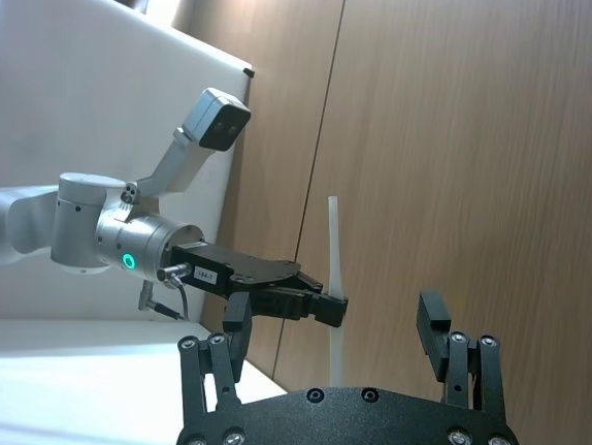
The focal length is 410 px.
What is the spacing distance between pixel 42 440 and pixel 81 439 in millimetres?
44

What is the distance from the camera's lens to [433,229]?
1.740 ft

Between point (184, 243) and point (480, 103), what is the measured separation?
0.398 m

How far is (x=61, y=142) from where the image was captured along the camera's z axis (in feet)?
2.811

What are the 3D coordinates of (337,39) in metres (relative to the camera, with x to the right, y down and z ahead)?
(0.080, -0.350, 0.765)

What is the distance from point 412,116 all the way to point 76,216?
454 mm

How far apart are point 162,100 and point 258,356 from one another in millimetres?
620

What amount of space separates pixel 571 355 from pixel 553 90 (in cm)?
27.7

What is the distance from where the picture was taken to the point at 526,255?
42.9 centimetres

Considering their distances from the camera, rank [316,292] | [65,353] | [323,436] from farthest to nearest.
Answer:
1. [65,353]
2. [316,292]
3. [323,436]

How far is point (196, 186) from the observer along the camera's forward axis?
3.359ft

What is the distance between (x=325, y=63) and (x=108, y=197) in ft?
1.844

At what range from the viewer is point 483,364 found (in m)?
0.139

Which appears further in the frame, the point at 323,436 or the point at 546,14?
the point at 546,14

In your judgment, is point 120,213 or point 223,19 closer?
point 120,213

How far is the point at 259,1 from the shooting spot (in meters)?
1.074

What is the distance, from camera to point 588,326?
1.227 ft

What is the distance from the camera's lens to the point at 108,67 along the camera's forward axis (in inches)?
34.90

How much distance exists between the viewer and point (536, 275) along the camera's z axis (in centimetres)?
41.8

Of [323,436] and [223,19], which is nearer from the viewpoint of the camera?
[323,436]

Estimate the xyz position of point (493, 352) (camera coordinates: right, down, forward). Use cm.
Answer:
(7.0, 4.6, 14.2)

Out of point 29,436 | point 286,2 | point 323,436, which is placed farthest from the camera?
point 286,2

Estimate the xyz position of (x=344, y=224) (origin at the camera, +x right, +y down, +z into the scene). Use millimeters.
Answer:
(82, 3, 675)
